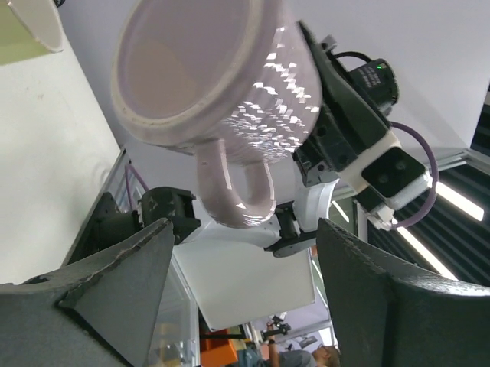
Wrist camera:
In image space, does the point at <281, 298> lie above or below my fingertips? below
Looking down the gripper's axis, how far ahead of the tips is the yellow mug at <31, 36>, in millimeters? 140
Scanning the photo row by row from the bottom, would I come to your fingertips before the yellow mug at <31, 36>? yes
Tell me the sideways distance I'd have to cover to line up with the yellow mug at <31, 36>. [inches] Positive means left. 6.2
